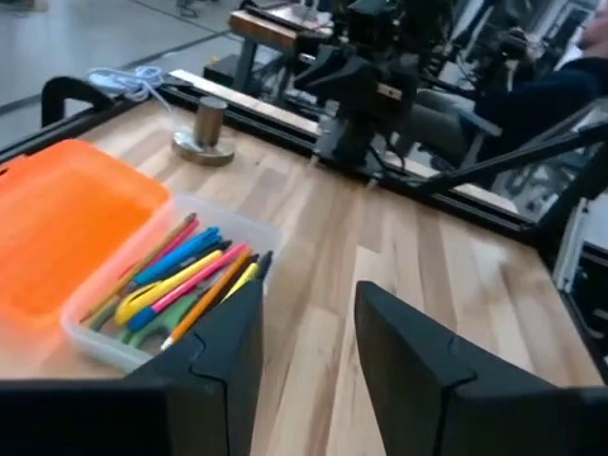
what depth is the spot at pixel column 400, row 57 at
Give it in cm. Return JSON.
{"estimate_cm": 54.0}
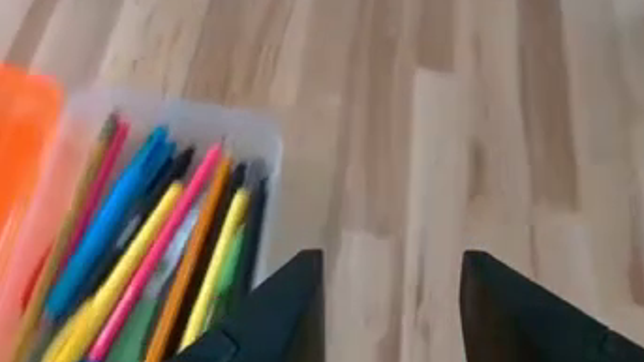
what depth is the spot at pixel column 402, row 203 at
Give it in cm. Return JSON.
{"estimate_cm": 41.8}
